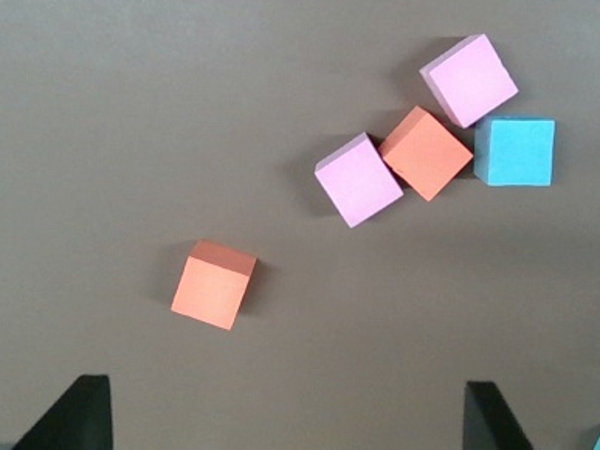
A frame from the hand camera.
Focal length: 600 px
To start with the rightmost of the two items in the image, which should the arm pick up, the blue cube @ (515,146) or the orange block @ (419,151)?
The blue cube.
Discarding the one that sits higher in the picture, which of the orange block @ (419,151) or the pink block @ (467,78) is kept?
The orange block.
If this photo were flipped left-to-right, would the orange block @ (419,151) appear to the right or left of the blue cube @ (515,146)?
Right.
